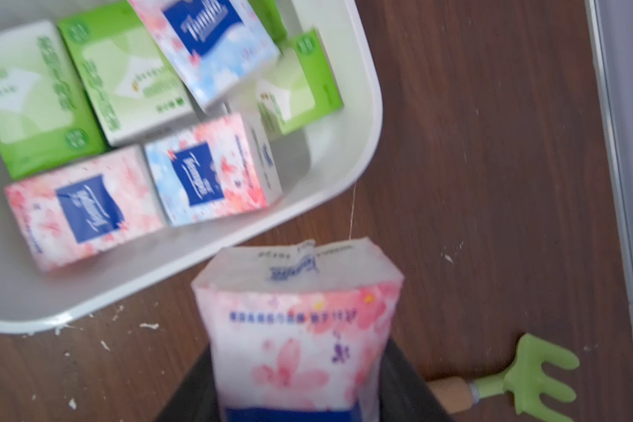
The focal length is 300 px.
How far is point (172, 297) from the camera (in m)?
0.220
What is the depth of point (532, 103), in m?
0.291
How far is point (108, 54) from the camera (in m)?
0.177
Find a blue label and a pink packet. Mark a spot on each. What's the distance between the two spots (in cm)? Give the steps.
Blue label: at (91, 209), depth ≈ 17.7 cm
Pink packet: at (296, 307), depth ≈ 6.5 cm
Offset in the image plane ≈ 11.7 cm
Depth offset = 17.7 − 6.5 = 11.2 cm
Distance = √(offset in the image plane² + depth offset²) = √(11.7² + 11.2²) = 16.2 cm
